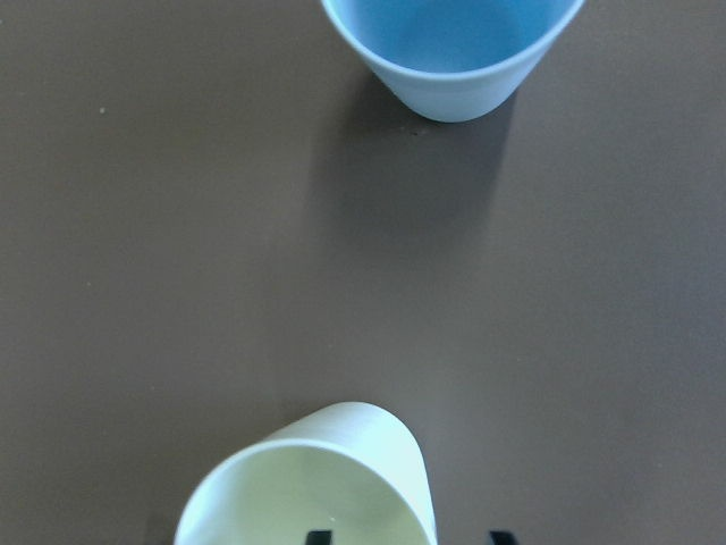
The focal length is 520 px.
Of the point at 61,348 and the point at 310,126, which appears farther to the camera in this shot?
the point at 61,348

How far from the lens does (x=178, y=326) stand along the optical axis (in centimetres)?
23.7

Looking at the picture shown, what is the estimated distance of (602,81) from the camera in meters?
0.205

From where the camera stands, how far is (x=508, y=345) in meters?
0.212

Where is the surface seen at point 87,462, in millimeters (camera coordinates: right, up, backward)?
(-130, -90, -246)

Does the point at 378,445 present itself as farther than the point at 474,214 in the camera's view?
No

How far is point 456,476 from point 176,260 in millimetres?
153

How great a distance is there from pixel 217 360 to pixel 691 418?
0.639 feet

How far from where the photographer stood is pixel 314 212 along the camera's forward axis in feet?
0.741

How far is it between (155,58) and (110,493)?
7.95 inches

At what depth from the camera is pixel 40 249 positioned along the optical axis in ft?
0.819

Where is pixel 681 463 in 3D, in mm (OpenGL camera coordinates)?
(122, -74, -201)

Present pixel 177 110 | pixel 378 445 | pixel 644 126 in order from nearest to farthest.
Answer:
1. pixel 378 445
2. pixel 644 126
3. pixel 177 110

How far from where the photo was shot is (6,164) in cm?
25.2

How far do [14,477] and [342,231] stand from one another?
20.1 cm

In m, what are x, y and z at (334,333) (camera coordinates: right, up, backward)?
(-0.013, -0.027, -0.225)

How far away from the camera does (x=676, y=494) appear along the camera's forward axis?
0.202 meters

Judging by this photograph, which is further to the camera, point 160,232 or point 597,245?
point 160,232

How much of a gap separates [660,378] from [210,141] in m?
0.211

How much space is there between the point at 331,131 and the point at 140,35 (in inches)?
4.01

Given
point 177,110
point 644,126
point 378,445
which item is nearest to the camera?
point 378,445

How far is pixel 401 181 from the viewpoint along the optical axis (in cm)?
21.9

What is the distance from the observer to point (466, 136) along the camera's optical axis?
214 mm
